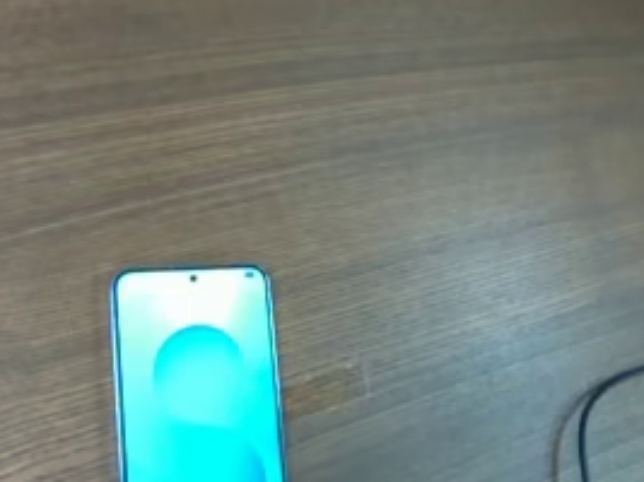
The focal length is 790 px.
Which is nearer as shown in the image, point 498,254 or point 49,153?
point 49,153

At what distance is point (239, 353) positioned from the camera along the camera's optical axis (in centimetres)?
34.9

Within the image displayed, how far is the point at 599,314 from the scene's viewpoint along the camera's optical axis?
1.484ft

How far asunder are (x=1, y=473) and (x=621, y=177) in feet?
1.25

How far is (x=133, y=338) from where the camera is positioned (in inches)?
13.12

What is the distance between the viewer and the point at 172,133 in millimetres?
366

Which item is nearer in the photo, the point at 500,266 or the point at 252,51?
the point at 252,51

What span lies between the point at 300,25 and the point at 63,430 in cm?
22.5

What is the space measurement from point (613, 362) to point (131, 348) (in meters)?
0.28

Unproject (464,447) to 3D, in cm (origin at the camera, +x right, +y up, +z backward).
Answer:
(7.3, -10.5, -39.6)

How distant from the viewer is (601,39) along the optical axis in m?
0.50

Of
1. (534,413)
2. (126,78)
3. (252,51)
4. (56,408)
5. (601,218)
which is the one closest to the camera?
(56,408)

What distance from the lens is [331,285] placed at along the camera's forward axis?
38.4cm

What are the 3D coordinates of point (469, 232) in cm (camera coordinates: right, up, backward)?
(8.1, 0.5, -42.4)

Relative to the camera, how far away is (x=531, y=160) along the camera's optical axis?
45.4 centimetres

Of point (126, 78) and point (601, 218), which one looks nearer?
point (126, 78)

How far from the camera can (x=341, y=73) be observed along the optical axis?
1.344 feet

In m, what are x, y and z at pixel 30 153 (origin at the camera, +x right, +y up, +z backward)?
(-0.122, 0.037, -0.339)

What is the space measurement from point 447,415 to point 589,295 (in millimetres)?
123

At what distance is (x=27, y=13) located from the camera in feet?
1.15

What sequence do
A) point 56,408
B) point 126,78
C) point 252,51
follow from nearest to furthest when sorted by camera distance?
point 56,408 → point 126,78 → point 252,51

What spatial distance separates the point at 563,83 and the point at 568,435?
21.3 cm

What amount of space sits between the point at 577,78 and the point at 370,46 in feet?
0.49
